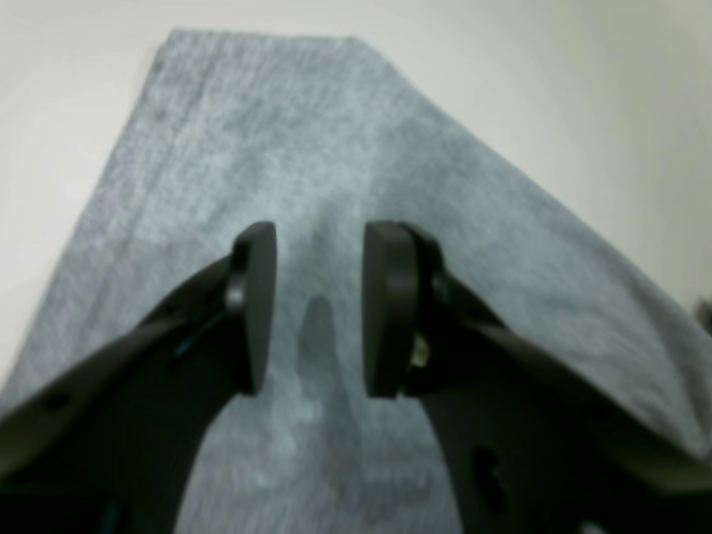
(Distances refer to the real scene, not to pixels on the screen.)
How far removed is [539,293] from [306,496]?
0.184 metres

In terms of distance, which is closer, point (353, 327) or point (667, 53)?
point (353, 327)

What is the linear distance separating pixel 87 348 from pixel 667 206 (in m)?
0.401

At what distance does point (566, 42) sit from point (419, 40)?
12.5 centimetres

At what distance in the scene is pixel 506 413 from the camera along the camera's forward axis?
71mm

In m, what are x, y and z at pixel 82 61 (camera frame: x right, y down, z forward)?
(-0.119, -0.090, 0.169)

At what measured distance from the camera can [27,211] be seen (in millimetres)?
156

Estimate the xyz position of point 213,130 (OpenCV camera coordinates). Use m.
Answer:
(-0.068, -0.065, 0.189)

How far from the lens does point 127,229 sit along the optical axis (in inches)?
6.71

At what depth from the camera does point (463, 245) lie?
24.2cm

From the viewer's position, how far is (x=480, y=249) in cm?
24.7

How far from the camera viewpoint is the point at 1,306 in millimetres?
150

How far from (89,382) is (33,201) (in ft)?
0.458

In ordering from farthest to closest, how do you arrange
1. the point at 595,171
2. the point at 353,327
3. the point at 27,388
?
1. the point at 595,171
2. the point at 353,327
3. the point at 27,388

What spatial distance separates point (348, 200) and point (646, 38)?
0.303 m

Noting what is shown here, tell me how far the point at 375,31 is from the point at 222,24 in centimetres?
8.5

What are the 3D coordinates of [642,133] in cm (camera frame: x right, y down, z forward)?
(22.0, -10.3, 32.1)

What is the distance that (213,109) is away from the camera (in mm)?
190

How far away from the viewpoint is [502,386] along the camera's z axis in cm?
7.2

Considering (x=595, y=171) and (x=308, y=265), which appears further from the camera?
(x=595, y=171)

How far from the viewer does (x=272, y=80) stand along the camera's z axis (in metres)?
0.203

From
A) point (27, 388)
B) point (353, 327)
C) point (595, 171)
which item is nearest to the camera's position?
point (27, 388)
